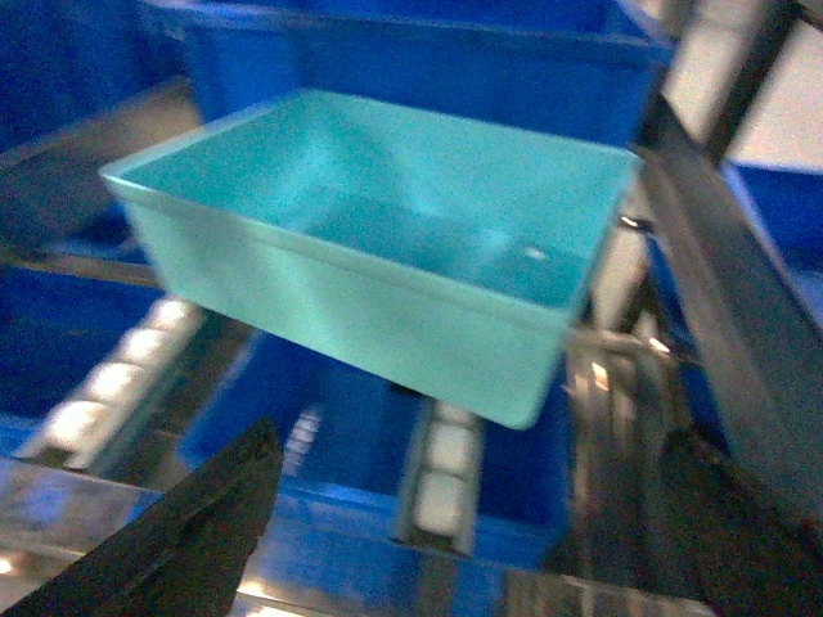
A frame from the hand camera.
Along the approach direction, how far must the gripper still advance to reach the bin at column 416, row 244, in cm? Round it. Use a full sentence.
Ignoring sideways offset, the bin at column 416, row 244 is ahead of the fingertips along the tool axis by 39 cm.
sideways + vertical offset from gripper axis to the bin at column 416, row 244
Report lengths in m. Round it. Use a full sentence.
The in-plane displacement from the gripper axis to the bin at column 416, row 244 amounts to 0.02 m left and 0.12 m down.
